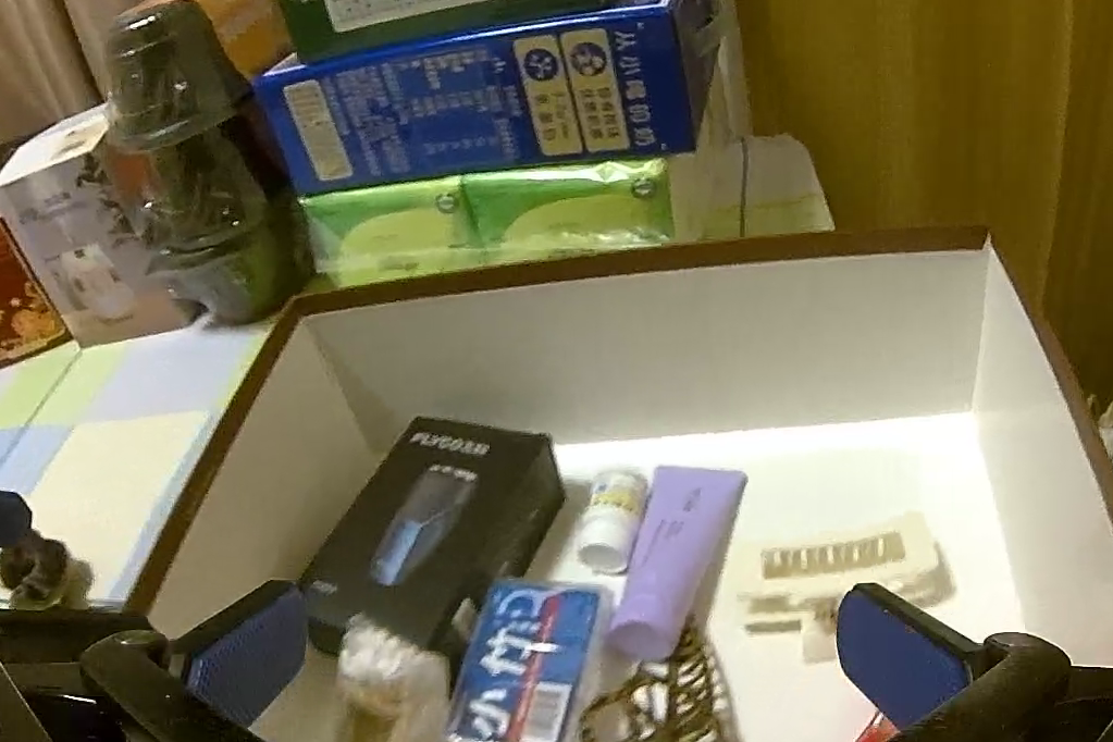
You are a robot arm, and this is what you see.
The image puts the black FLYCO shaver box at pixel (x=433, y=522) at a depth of 363 millimetres.
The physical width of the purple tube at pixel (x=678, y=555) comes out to 34 millimetres.
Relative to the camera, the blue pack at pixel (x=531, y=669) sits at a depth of 312 millimetres.
